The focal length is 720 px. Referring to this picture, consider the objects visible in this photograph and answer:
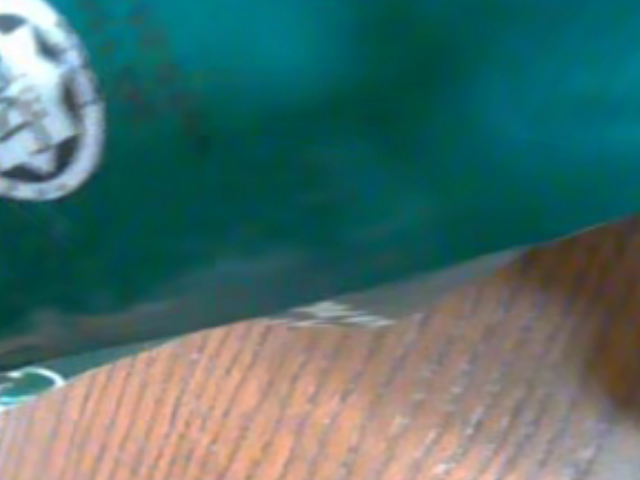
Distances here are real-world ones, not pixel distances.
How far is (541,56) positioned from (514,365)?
0.081 meters

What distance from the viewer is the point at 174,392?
150 millimetres

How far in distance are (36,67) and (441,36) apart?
0.024m

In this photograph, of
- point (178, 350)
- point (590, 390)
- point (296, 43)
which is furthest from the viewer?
point (178, 350)

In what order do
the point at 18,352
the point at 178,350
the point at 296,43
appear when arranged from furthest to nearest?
the point at 178,350
the point at 18,352
the point at 296,43

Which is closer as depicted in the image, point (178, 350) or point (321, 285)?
point (321, 285)

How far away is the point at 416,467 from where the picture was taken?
123 millimetres

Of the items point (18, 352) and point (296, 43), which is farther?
point (18, 352)

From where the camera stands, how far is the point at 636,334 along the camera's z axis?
0.100m

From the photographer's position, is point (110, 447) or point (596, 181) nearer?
point (596, 181)

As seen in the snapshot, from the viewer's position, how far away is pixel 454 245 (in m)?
0.045

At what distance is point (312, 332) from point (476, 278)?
33mm

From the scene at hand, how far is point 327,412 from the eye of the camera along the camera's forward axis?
130mm

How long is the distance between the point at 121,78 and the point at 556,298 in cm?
8.1

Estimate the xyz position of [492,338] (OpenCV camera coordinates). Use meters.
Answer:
(0.027, 0.015, 0.112)

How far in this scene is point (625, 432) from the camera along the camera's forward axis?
4.07 inches

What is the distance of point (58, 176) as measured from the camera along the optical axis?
1.80 inches

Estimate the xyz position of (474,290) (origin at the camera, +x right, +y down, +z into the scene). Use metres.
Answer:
(0.024, 0.008, 0.112)

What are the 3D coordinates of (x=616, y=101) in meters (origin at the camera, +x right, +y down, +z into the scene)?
(0.015, -0.007, 0.037)

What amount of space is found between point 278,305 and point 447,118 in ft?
0.069

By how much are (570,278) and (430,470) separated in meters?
0.042

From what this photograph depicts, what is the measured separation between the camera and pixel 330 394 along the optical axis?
12.9 cm

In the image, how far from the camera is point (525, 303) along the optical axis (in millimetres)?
108
